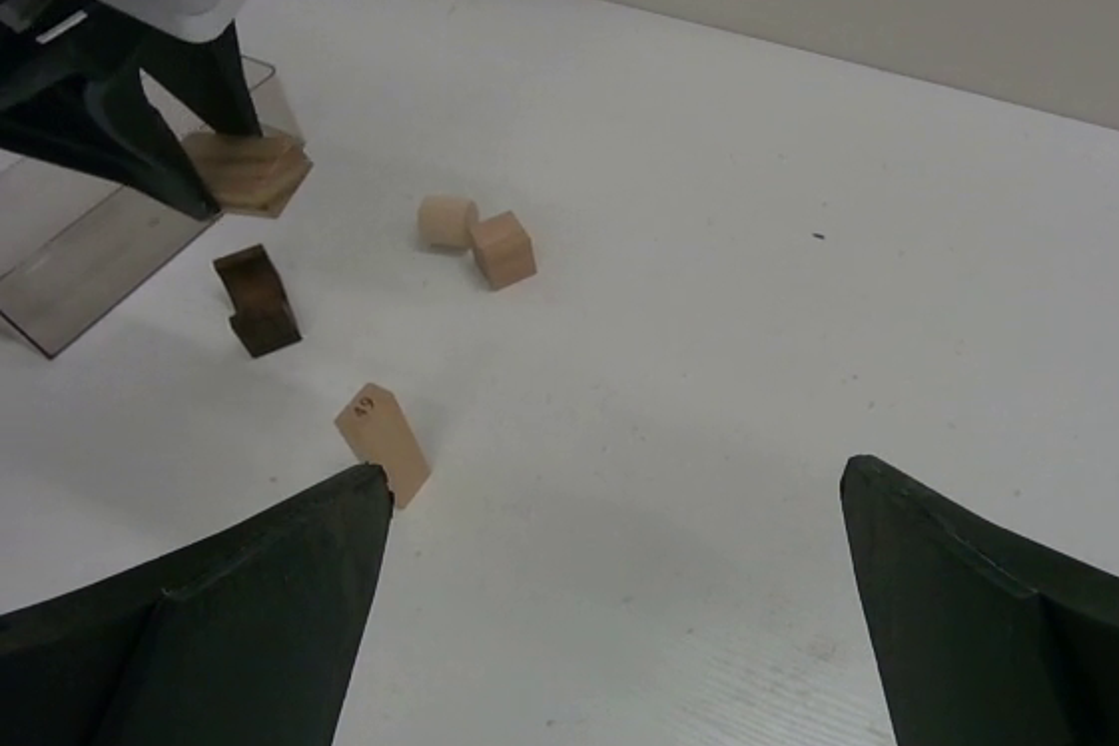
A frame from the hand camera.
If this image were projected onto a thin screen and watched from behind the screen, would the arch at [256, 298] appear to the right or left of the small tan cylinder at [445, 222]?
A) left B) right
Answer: B
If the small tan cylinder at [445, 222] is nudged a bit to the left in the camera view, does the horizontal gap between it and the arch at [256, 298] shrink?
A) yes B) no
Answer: A
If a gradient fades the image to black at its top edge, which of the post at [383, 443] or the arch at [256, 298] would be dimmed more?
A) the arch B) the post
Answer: A
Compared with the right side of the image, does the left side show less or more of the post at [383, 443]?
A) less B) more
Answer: B
